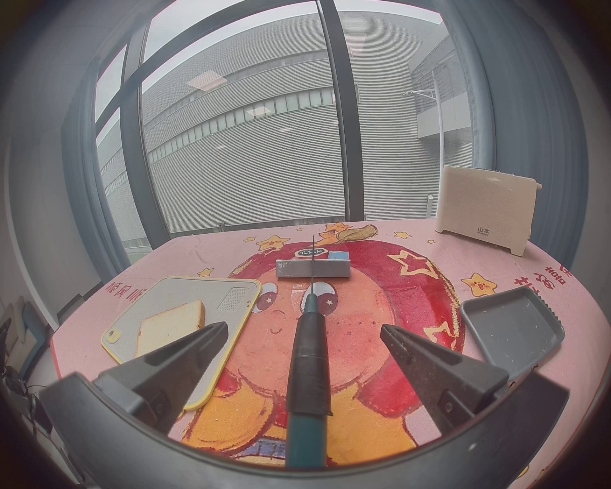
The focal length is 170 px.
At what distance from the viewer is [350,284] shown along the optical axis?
223 millimetres

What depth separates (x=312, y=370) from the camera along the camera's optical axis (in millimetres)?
76

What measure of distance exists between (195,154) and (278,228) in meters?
0.842

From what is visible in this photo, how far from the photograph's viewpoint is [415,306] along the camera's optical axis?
167mm

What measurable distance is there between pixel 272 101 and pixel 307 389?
974mm

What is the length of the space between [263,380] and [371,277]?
18.9cm

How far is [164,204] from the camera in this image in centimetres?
101.1

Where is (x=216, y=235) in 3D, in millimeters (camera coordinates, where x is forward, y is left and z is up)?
(475, 273, 28)

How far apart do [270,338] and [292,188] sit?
784 mm

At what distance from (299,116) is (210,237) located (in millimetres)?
674

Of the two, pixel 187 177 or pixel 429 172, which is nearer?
pixel 429 172

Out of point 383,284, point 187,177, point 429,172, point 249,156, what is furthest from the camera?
point 187,177

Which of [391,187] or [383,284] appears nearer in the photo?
[383,284]

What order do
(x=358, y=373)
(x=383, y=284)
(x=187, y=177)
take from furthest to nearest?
(x=187, y=177) → (x=383, y=284) → (x=358, y=373)

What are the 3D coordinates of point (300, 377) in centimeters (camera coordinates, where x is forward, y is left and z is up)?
(7.3, 0.2, -7.0)

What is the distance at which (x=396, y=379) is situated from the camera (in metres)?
0.103

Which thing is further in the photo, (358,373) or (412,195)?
(412,195)

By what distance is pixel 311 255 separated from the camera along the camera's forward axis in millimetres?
305

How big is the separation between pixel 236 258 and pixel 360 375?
0.983ft

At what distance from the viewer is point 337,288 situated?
0.219m

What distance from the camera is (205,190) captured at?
2.979 ft

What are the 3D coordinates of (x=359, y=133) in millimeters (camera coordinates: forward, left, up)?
(552, -212, 429)

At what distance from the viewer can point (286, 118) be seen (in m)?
0.678
